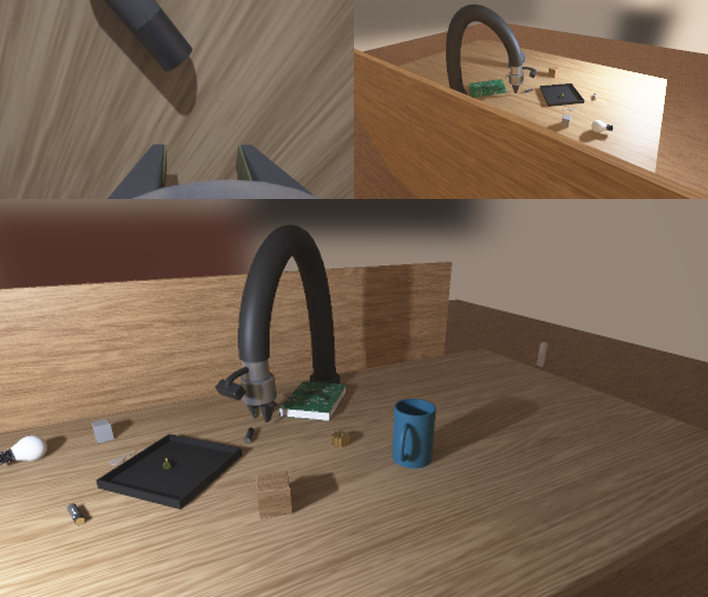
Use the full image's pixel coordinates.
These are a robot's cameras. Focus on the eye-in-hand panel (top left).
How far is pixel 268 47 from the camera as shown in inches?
4.35

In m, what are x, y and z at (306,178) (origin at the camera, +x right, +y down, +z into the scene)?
(0.071, 0.043, 0.145)

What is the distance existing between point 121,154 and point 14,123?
54mm

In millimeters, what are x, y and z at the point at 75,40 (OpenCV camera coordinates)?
(-42, -25, 110)

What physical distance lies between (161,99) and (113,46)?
1.26 inches

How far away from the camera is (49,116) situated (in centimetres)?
12.8

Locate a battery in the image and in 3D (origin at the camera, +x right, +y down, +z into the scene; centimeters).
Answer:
(153, 31), at (-0.8, -2.4, 9.4)

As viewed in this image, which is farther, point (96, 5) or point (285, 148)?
point (285, 148)

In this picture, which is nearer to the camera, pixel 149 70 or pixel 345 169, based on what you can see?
pixel 149 70

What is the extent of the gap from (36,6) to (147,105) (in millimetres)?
61

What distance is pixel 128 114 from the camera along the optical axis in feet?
0.416

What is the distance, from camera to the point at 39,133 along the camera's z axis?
5.22 inches

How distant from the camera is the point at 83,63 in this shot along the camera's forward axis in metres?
0.115

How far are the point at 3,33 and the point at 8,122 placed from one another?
4.5cm

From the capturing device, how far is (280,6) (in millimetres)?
103

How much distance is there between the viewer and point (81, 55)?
0.113m

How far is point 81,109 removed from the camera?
12.6 cm
